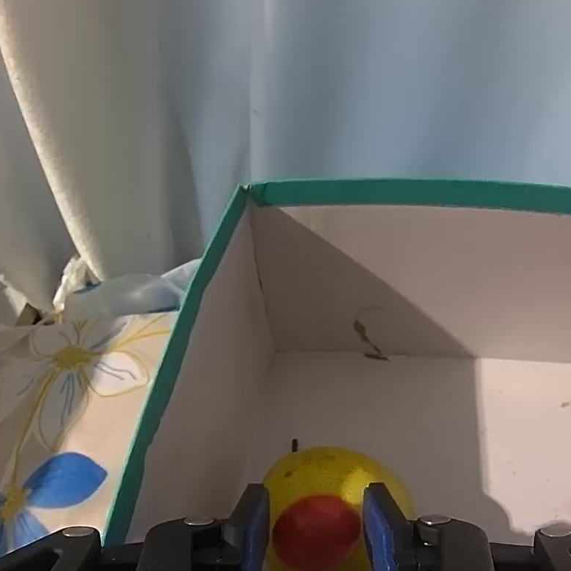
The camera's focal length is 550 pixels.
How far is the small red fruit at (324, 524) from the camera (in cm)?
17.1
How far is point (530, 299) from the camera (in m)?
0.25
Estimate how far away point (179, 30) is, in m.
0.28
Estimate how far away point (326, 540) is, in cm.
15.9
